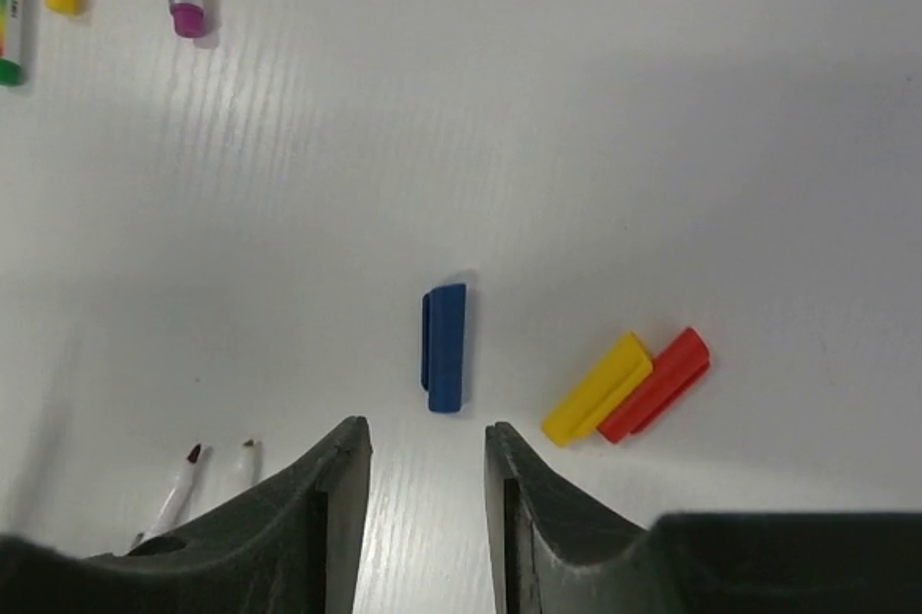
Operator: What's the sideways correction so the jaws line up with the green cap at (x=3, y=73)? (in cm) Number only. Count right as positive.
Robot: -15.6
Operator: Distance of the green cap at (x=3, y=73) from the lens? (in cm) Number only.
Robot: 21.7
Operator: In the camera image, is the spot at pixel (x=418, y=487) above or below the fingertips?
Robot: below
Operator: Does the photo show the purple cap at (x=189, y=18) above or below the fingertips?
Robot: above
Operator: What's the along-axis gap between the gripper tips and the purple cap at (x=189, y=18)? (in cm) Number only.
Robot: 13.3
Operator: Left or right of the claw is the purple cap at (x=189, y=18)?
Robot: left
